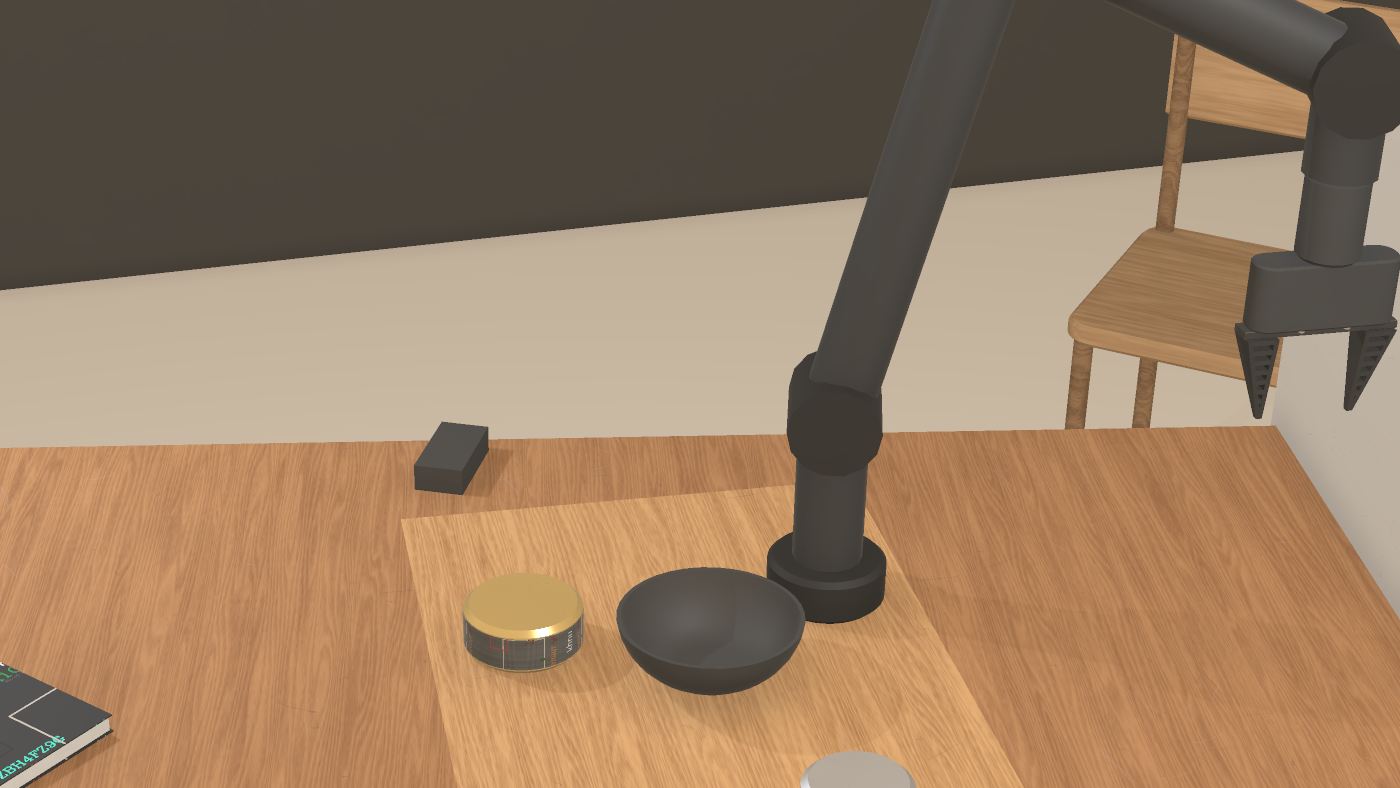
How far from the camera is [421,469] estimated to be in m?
1.866

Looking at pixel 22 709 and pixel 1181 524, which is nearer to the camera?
pixel 22 709

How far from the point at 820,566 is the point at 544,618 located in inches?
8.18

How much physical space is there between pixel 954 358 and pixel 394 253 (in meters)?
1.132

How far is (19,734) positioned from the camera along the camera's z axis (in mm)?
1545

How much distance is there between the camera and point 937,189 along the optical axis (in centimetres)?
157.6

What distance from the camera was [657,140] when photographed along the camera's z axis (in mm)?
4702

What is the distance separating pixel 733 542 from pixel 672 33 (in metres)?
2.917

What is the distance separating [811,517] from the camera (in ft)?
5.556

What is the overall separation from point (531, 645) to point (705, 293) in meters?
2.859

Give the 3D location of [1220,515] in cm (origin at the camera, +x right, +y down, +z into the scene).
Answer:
(41.2, 9.6, 186.8)

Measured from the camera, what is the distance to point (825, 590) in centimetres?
169.4

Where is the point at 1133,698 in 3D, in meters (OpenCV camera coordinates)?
(0.300, 0.211, 1.635)

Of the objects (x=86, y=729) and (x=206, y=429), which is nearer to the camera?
(x=86, y=729)

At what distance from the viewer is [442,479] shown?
1866 mm

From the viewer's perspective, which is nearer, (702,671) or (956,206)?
(702,671)

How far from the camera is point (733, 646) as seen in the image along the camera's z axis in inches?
65.91
